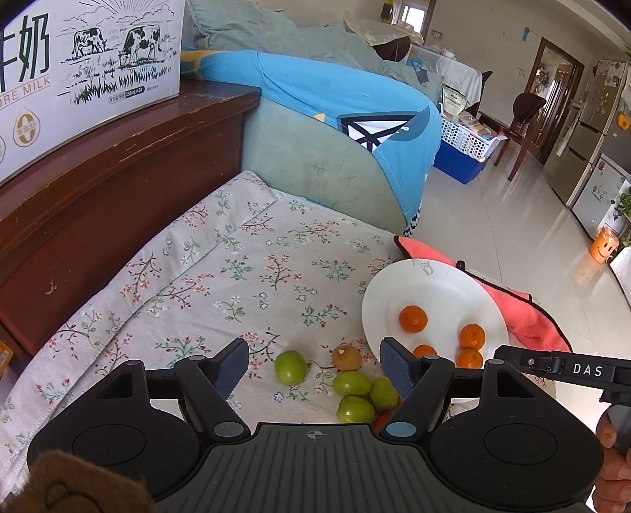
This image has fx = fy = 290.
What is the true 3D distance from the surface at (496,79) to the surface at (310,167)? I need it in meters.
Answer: 4.677 meters
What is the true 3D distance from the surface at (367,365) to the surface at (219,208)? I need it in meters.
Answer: 0.290 meters
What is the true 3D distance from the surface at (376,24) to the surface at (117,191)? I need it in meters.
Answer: 2.093 meters
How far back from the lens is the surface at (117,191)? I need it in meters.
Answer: 0.245 meters
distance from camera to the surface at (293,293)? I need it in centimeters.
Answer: 35.3 centimeters
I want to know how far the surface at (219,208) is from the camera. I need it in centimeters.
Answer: 40.2 centimeters
